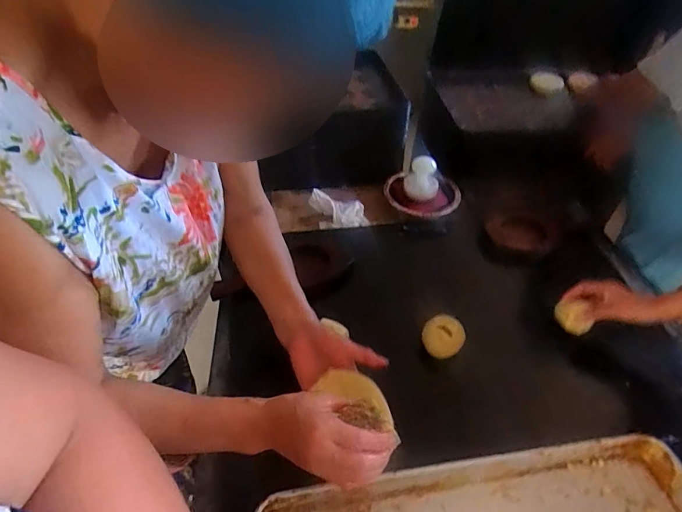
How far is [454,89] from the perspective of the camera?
131.5 cm

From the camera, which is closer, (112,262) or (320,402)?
(112,262)

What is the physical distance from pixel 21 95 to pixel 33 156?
0.144ft

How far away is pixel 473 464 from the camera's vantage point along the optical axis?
1.939 feet

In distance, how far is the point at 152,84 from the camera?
1.321 ft

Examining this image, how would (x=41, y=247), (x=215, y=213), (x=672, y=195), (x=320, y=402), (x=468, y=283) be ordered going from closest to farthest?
1. (x=41, y=247)
2. (x=320, y=402)
3. (x=215, y=213)
4. (x=672, y=195)
5. (x=468, y=283)

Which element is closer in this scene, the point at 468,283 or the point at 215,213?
the point at 215,213

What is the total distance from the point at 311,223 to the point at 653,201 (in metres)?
0.789

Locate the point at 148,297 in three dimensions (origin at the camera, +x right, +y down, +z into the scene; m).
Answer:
(-0.226, 0.049, 0.489)

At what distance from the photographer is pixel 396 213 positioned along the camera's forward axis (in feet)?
3.589

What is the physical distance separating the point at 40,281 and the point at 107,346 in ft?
0.573

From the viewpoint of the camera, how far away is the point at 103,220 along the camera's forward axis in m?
0.390

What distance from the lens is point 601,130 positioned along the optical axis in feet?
3.393

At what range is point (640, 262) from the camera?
962 mm

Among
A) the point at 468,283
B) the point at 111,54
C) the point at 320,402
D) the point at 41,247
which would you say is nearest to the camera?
the point at 41,247

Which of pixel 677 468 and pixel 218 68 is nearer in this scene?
pixel 218 68

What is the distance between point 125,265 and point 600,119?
1.096 meters

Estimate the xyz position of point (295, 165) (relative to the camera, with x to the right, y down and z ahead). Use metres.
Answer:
(-0.126, -0.253, 1.169)

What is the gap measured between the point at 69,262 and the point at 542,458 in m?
0.637

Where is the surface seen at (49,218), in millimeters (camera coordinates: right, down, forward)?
(-219, -28, 314)

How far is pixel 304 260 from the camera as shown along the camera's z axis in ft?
2.973

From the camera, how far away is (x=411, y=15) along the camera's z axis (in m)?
2.500

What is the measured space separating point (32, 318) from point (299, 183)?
91.3 cm
